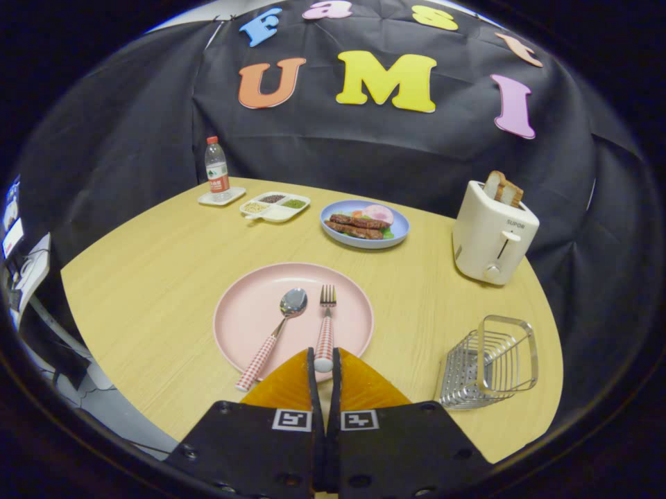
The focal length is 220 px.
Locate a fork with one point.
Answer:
(325, 325)

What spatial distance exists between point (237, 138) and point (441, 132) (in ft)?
2.645

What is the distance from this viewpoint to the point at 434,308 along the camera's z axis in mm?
311

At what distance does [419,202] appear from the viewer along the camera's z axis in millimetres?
726

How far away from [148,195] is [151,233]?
547 mm

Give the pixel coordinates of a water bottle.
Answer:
(216, 166)

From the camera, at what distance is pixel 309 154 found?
0.759 meters

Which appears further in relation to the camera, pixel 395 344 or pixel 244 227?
pixel 244 227

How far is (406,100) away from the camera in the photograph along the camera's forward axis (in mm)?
543

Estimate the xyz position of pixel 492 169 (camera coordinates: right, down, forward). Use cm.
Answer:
(53.8, -31.5, 56.0)

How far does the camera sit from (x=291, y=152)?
2.530 feet

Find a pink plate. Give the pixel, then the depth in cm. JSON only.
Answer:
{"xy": [244, 314], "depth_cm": 27.5}

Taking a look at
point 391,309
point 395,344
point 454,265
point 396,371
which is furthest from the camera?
point 454,265

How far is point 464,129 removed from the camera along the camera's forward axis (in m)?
0.526

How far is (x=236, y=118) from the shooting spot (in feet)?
2.423

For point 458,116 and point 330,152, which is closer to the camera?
point 458,116

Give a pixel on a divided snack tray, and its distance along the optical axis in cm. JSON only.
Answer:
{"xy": [275, 205], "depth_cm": 55.3}

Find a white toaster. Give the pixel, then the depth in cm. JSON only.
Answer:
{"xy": [494, 232], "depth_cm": 30.6}

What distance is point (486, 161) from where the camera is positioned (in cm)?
55.6

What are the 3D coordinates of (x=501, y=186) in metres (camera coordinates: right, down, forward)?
(0.330, -0.146, 0.329)

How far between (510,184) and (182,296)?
652 millimetres

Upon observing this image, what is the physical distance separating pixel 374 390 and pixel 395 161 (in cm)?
75.0

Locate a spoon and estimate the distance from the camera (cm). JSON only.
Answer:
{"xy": [275, 333], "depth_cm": 25.0}
